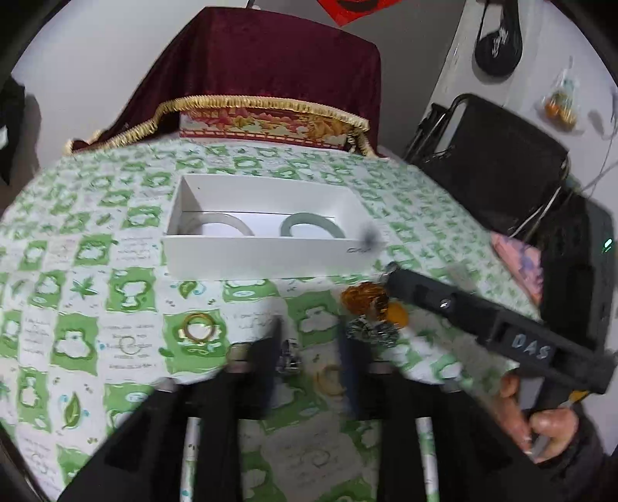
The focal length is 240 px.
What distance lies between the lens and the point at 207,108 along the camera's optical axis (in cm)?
38.8

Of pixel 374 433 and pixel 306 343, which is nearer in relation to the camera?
pixel 374 433

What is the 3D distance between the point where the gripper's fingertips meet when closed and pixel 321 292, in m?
0.07

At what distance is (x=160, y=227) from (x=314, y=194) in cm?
16.8

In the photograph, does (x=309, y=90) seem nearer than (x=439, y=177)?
Yes

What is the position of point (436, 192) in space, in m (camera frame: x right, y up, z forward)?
(0.340, 0.190, 0.553)

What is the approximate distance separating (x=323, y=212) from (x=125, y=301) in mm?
229

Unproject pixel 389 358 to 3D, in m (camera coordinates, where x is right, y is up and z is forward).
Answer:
(0.062, -0.075, 0.169)

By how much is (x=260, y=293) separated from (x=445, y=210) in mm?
480

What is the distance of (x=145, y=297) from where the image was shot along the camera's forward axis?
0.468ft

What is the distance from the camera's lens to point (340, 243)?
0.19 meters

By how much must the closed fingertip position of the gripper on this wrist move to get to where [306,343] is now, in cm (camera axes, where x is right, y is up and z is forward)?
(-0.2, -2.2, 3.2)

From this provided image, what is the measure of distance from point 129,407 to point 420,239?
0.38 meters

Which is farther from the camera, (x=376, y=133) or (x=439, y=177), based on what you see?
(x=439, y=177)

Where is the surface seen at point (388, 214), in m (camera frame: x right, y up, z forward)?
(0.122, 0.074, 0.348)

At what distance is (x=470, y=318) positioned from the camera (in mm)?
96

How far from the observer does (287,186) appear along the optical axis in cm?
24.1

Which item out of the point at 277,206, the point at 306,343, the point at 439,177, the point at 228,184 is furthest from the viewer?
the point at 439,177

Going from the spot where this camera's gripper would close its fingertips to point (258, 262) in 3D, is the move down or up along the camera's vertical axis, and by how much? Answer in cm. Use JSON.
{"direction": "up", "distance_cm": 3.5}

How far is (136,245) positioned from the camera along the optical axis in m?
0.17

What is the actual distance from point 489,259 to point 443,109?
665 mm

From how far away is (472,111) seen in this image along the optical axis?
1.928 feet

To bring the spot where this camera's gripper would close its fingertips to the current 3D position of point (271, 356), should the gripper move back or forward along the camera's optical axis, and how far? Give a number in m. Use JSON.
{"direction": "back", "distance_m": 0.041}

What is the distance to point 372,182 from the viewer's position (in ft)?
1.43

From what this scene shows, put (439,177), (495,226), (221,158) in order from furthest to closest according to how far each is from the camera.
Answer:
(439,177), (495,226), (221,158)

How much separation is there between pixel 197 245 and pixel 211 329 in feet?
0.19

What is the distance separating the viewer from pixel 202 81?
1.099ft
